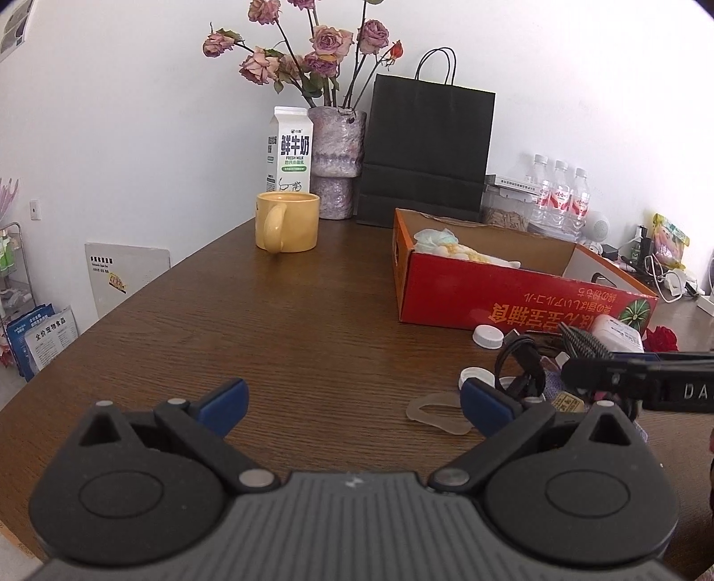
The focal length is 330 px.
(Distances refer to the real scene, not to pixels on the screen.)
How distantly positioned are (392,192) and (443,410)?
539 mm

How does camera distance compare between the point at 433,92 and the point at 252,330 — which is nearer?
the point at 252,330

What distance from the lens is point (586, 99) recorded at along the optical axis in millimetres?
594

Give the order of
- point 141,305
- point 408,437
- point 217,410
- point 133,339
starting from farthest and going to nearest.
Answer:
point 141,305, point 133,339, point 408,437, point 217,410

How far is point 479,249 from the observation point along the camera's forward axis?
0.503 metres

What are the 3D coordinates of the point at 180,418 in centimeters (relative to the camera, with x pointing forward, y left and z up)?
(7.8, 4.8, -3.3)

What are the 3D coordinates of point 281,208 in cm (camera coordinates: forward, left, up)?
(42.3, 9.8, 12.0)

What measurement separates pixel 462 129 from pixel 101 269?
1.198 meters

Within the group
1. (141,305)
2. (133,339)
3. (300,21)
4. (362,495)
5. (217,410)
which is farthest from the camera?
(300,21)

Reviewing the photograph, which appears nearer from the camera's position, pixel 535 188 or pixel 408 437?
pixel 408 437

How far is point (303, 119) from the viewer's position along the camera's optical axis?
22.98 inches

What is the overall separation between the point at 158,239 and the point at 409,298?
2.889 feet

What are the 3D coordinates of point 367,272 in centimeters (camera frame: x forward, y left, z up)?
(43.4, -1.6, 3.3)

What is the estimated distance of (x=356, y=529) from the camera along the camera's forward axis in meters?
0.045

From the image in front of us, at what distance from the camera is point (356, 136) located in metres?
0.627

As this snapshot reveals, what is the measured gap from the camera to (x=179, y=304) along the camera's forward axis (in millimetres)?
304

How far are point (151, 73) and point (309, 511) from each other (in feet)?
3.587

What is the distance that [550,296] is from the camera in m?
0.290

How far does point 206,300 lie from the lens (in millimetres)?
318

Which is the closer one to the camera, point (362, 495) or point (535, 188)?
point (362, 495)

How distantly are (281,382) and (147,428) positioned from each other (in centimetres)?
15.0

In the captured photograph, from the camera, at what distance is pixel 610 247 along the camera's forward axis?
2.354 feet

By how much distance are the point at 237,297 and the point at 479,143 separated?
1.824 feet
